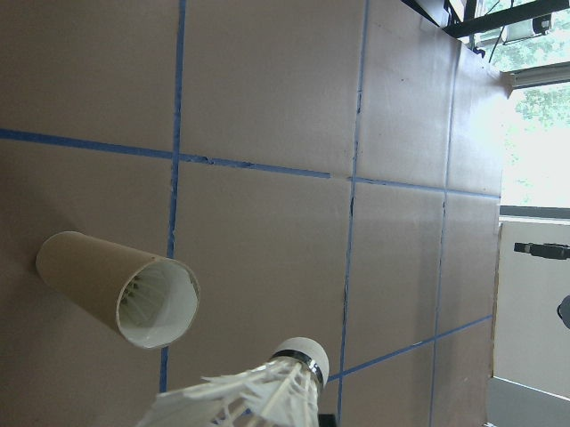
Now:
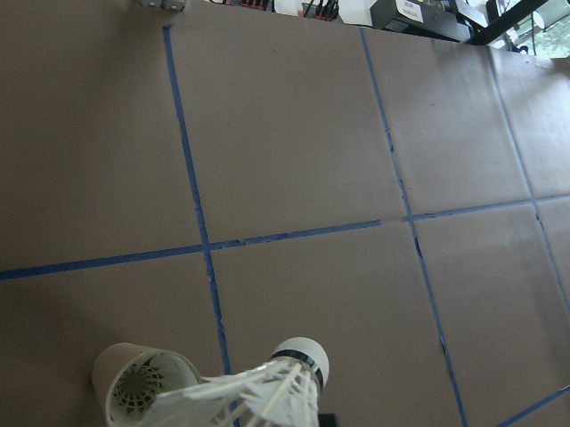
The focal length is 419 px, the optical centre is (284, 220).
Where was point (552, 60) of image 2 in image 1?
[501, 72]
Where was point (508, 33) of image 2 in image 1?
[476, 34]
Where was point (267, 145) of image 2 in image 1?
[256, 70]
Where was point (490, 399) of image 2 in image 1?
[365, 342]
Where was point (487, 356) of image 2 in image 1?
[373, 308]
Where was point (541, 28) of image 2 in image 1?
[503, 40]
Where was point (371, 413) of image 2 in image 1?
[277, 336]
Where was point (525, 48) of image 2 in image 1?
[482, 52]
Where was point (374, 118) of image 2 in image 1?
[353, 76]
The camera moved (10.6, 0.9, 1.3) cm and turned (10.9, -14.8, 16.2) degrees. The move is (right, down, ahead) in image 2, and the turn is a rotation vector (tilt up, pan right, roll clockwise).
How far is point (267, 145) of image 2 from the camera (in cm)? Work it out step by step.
Match in image 1: (256, 70)
Lens distortion: small
Corrected for the turn = (256, 70) rotated by (-10.9, 14.8, -16.2) degrees = (334, 152)
Disparity in x = 334 − 267 = 67 px
Pixels from centre = 334 − 284 = 50 px
Depth = (focal length × move right − pixels from centre × move ahead) / disparity = (419 × 10.6 − 50 × 1.3) / 67 = (4441.4 − 65) / 67 = 4376.4 / 67 = 65.3 cm
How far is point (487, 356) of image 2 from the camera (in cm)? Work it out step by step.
Match in image 1: (373, 308)
Lens distortion: small
Corrected for the turn = (373, 308) rotated by (-10.9, 14.8, -16.2) degrees = (542, 359)
Disparity in x = 542 − 487 = 55 px
Pixels from centre = 542 − 284 = 258 px
Depth = (focal length × move right − pixels from centre × move ahead) / disparity = (419 × 10.6 − 258 × 1.3) / 55 = (4441.4 − 335.4) / 55 = 4106 / 55 = 74.7 cm
